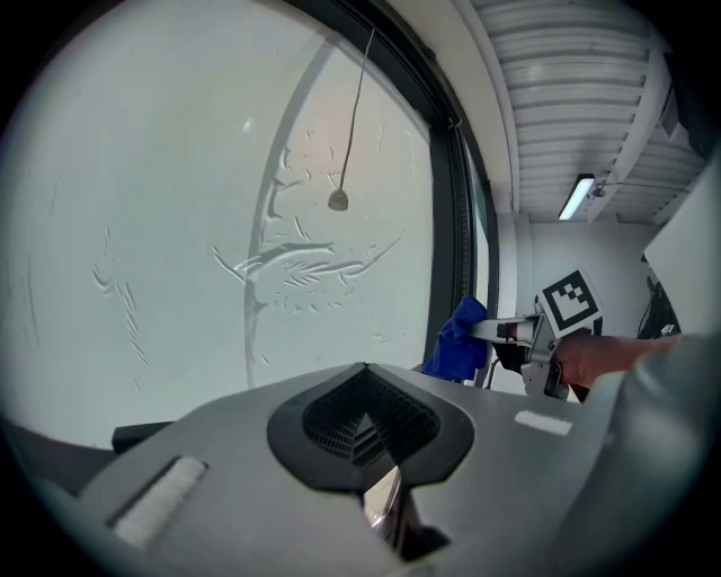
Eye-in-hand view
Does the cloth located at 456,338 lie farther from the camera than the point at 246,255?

Yep.

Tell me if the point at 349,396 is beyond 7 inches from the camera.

Nope.

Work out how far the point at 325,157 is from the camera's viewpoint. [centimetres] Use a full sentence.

The estimated depth of the point at 325,157 from the camera is 18.3 centimetres.

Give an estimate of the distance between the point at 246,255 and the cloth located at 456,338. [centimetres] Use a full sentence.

The segment joining the point at 246,255 and the cloth located at 456,338 has a length of 29.6 centimetres.

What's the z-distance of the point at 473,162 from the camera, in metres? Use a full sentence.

From the viewpoint of this photo, the point at 473,162 is 1.331 metres away.

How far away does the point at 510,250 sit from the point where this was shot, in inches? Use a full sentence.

The point at 510,250 lies at roughly 81.8 inches from the camera.

